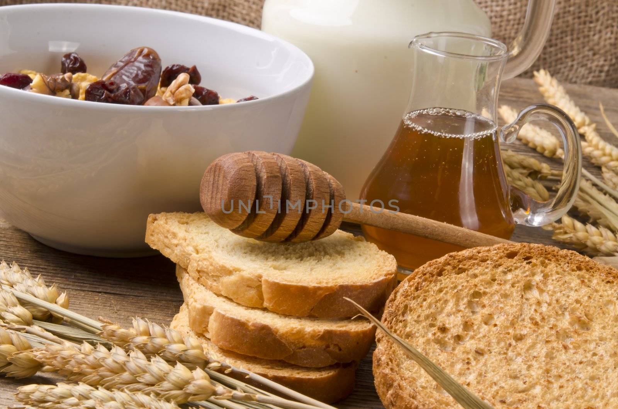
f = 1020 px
1. From where this photo was taken, how far away is the dried cranberry @ 114,92, in cm? Just the number.
43.6
2. I'm curious how wide the wooden honey dipper @ 308,185 is. Use cm. Just the number.
3.2
3. How far is the dried cranberry @ 114,92 from the dried date @ 137,71, in cm? Just the number.
2.3
4. Quick one: depth of the dried date @ 137,71, in cm? Just the number.
45.5
5. Tell me how far into the scene the wooden honey dipper @ 308,185 sits, measured from the camera. Use cm. Just the number.
41.0
6. Jaw opening for the glass honey jug @ 461,151, in cm? Just the number.
9.7
